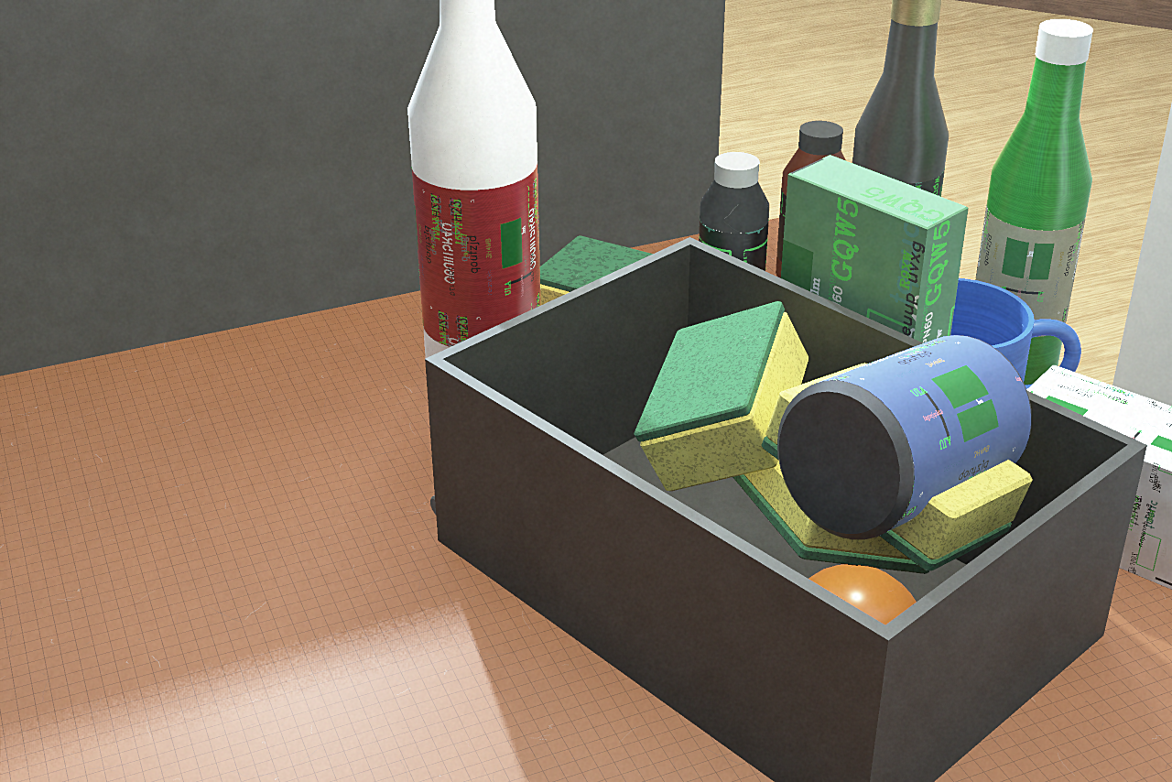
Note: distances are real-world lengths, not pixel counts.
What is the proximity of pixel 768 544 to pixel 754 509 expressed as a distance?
33 mm

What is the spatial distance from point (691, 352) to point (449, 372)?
131 mm

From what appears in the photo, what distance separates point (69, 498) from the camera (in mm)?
912

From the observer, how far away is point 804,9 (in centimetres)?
355.7

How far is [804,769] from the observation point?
70.3 centimetres

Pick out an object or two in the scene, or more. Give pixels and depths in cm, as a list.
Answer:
- sponge (720, 396): 77.5 cm

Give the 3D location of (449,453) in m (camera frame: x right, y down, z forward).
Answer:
(-0.073, 0.033, 0.831)

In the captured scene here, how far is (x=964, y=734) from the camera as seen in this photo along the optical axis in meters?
0.73

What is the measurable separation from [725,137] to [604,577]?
2274mm

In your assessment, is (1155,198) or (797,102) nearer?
(1155,198)

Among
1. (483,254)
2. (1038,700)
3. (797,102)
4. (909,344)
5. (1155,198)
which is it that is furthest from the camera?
(797,102)

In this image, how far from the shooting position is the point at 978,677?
71.0cm

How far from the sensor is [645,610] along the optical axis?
2.457 ft

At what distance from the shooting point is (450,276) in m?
0.95

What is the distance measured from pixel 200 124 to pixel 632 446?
51.4 centimetres

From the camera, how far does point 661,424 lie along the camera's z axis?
2.561ft

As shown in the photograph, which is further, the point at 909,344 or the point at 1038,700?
the point at 909,344

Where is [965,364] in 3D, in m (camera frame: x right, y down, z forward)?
(0.177, -0.012, 0.728)
